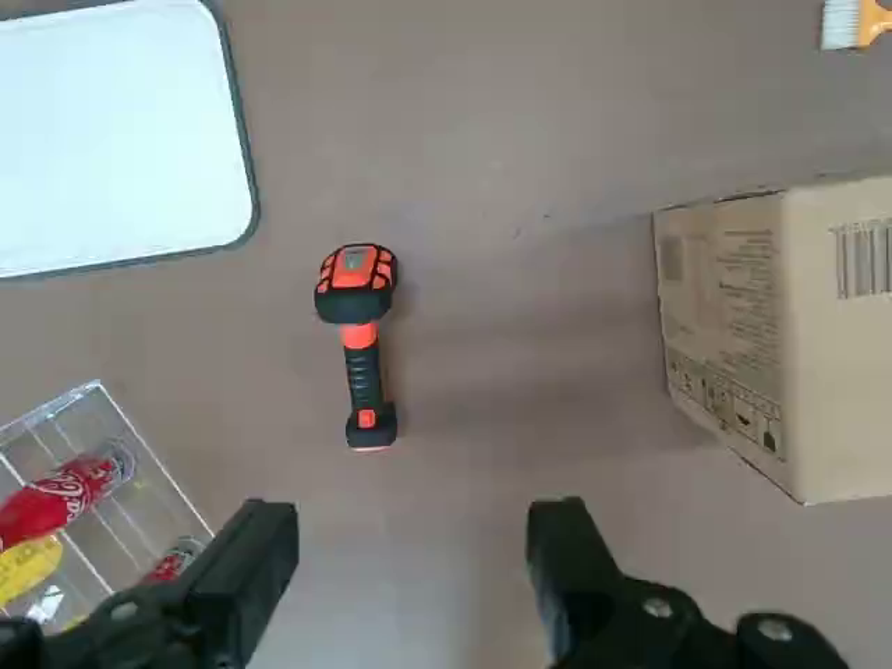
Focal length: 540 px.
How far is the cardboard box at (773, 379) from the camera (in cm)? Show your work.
Real size ≈ 19.5 cm
Edges: (773, 193), (773, 480)
Apparent size = 480 - 193 = 287 px
Depth = focal length * real size / apparent size = 540 * 19.5 / 287 = 36.7 cm
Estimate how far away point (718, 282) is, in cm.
41.3
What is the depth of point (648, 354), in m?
0.57
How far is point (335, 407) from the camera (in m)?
0.59
